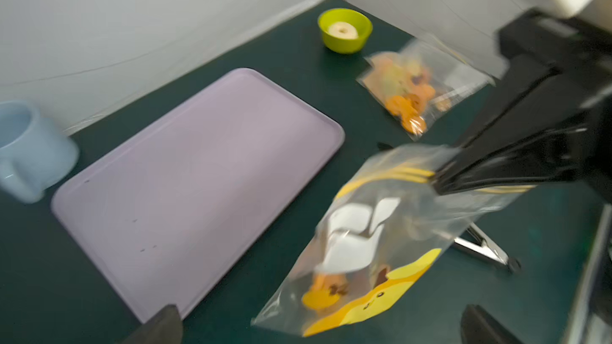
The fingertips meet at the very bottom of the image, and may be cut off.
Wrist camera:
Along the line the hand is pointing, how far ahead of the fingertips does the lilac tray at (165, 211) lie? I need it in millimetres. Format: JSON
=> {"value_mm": 270}
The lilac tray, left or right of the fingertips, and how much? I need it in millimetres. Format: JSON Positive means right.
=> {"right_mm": -220}
